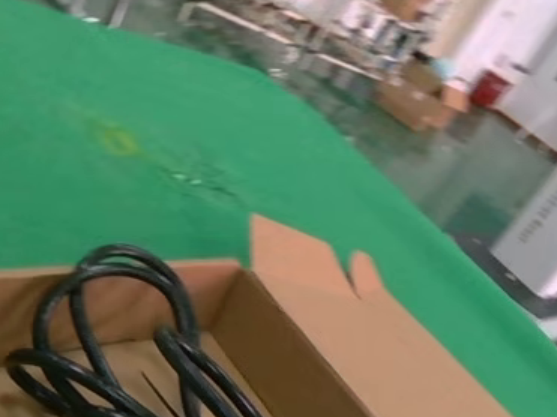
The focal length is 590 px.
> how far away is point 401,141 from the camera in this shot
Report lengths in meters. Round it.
4.4
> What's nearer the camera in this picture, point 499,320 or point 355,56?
point 499,320
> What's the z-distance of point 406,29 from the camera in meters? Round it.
5.2
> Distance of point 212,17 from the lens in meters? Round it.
4.7
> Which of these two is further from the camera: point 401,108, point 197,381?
point 401,108
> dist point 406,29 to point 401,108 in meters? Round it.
0.8
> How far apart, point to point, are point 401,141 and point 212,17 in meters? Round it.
1.8
